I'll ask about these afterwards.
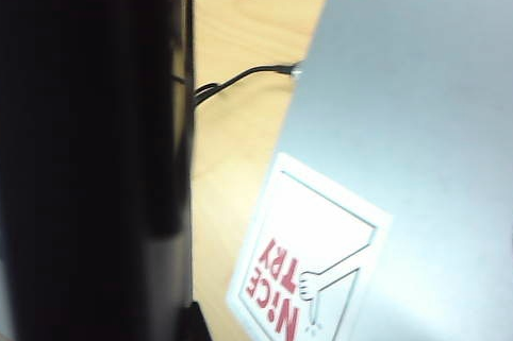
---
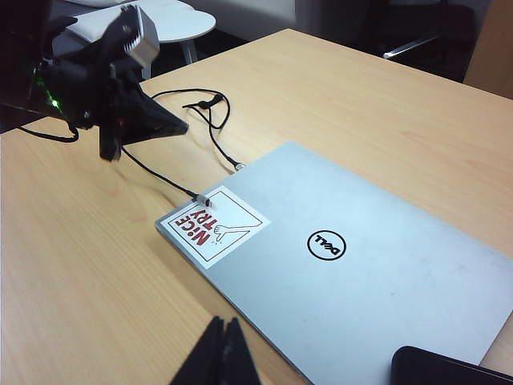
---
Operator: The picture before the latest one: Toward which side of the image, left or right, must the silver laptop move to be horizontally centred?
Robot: left
